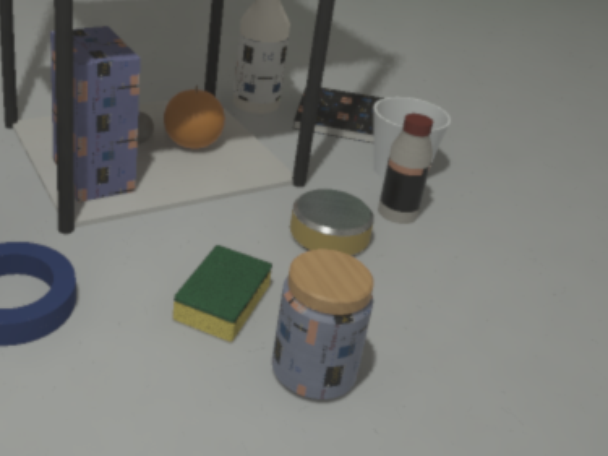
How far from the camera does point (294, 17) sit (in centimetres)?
142.9

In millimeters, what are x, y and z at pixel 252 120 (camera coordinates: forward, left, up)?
(1046, 71, 146)

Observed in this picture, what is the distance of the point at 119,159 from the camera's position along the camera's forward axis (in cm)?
81.1

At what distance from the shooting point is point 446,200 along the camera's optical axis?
37.07 inches

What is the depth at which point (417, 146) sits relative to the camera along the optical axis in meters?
0.836

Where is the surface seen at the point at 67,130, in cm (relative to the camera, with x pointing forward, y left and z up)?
(70.9, 22.5, 9.1)

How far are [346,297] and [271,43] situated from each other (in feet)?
1.697

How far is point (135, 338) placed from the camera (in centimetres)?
67.0

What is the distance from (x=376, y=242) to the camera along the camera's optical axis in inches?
33.35

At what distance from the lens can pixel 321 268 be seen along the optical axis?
0.619 metres

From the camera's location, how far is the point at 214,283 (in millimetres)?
704

